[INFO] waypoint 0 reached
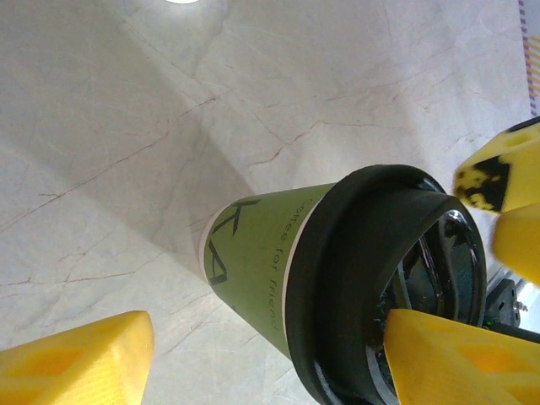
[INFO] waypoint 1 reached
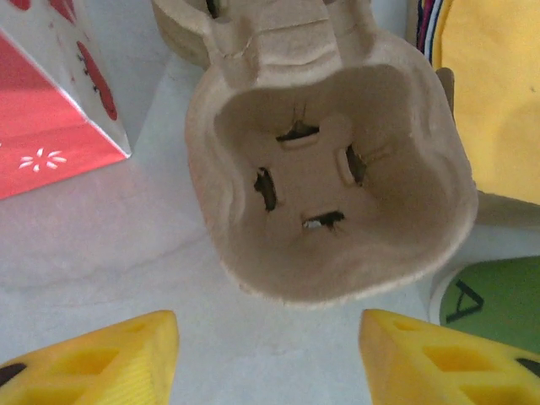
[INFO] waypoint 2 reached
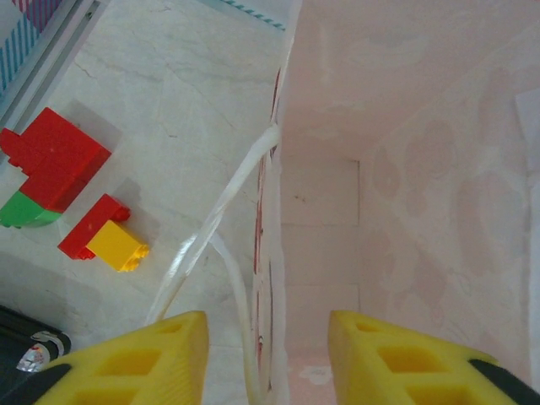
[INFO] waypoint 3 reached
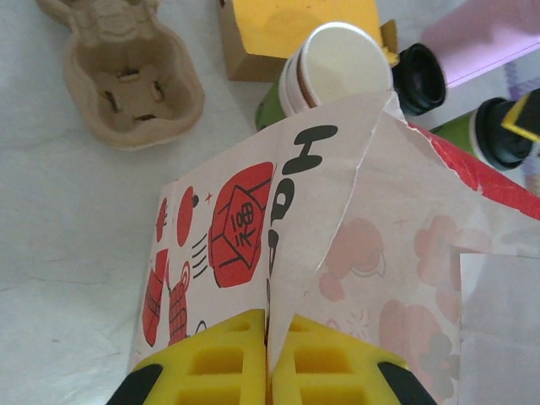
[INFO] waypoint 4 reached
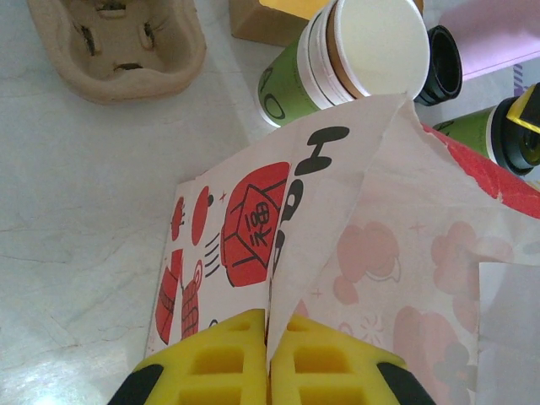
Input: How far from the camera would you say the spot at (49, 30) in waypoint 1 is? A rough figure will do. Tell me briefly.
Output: Somewhere near 113 mm.
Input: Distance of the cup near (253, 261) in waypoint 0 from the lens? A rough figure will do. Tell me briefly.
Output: The depth is 123 mm.
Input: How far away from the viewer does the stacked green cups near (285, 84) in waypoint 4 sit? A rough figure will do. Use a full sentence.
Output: The camera is 271 mm from the stacked green cups near (285, 84) in waypoint 4.
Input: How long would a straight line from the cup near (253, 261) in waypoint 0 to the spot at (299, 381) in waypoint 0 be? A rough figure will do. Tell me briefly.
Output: The distance is about 155 mm.
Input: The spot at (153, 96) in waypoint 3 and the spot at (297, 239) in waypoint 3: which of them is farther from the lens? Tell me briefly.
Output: the spot at (153, 96) in waypoint 3
